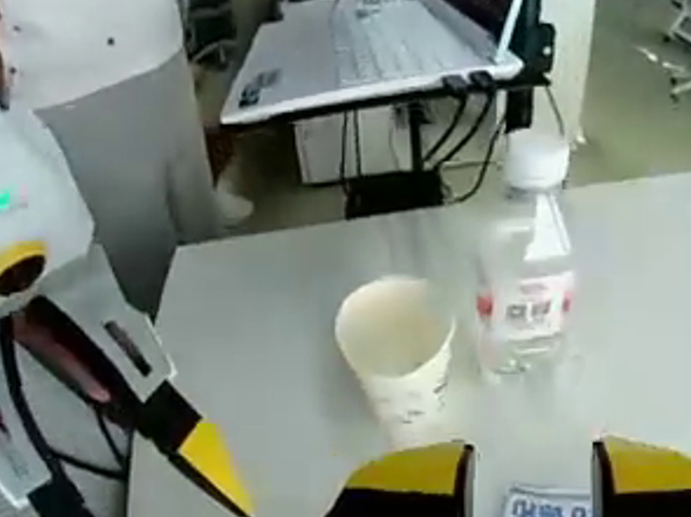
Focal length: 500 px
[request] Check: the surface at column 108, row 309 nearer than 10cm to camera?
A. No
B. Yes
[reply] A
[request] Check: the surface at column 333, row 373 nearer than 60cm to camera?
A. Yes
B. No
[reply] A
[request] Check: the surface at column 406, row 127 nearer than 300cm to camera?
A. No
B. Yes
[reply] B
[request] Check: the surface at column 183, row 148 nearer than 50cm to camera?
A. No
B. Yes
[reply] A
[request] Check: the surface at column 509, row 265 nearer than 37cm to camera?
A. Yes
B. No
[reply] A
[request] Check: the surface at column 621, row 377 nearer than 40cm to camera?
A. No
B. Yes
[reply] B
